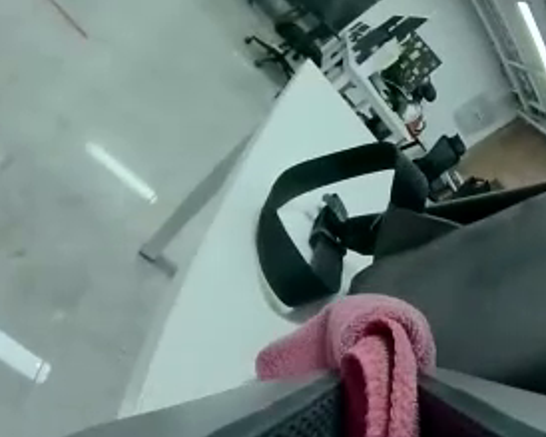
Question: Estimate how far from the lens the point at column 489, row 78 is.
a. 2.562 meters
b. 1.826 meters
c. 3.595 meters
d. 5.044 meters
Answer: c.

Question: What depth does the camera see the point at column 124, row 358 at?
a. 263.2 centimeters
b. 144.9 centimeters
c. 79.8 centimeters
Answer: c.

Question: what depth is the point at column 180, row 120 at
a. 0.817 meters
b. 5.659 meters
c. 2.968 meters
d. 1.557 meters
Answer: d.

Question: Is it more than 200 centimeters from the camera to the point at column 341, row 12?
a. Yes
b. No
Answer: a.

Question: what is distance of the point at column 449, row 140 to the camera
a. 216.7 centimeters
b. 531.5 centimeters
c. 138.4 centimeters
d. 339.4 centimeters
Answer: d.

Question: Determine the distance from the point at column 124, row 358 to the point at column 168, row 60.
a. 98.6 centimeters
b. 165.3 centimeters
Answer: b.

